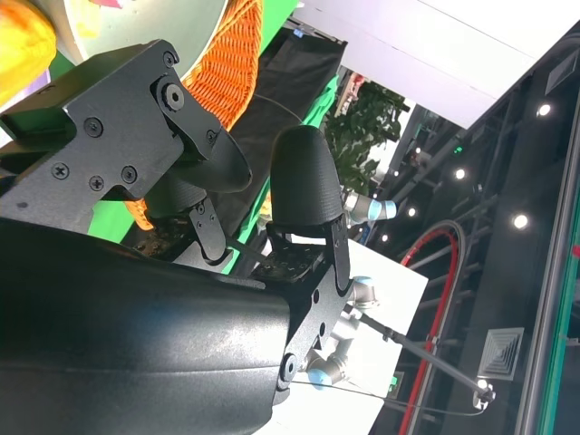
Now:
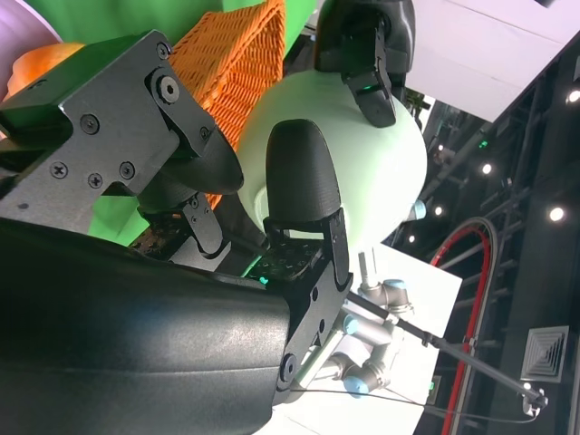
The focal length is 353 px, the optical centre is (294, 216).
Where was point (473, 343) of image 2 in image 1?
[436, 342]
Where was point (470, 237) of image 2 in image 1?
[440, 240]
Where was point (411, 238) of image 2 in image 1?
[384, 238]
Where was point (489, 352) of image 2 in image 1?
[450, 351]
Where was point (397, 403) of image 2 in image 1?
[358, 395]
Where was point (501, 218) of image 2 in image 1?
[470, 223]
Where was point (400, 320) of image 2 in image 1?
[363, 315]
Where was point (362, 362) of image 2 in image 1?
[327, 356]
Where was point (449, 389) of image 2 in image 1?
[410, 384]
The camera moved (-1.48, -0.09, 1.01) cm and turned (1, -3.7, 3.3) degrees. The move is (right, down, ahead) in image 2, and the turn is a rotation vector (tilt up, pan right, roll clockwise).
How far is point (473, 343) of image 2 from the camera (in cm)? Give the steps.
Same point in image 1: (436, 342)
Lens distortion: small
With the camera's turn undone = (436, 342) rotated by (-1, 3.7, -3.3) degrees = (472, 343)
Shift in x = 472 − 473 = -1 px, too small to triangulate
Depth by eye ≈ 386.9 cm
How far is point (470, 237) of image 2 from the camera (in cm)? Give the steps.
Same point in image 1: (440, 240)
Lens distortion: small
With the camera's turn undone = (440, 240) rotated by (-1, 3.7, -3.3) degrees = (469, 238)
Shift in x = 469 − 470 = -1 px, too small to triangulate
Depth by eye ≈ 521.9 cm
